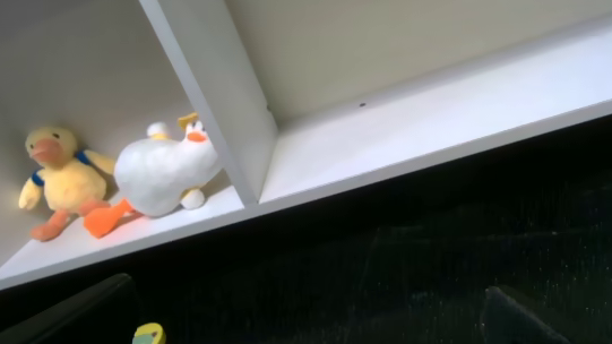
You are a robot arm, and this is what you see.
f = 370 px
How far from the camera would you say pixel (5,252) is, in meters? 0.408 m.
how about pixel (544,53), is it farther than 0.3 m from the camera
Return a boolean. True
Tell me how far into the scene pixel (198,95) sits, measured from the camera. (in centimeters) 28.0 cm.
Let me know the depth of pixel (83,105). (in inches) 17.6 in.
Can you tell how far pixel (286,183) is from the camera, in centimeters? 33.4 cm.
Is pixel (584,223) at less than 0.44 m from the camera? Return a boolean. True
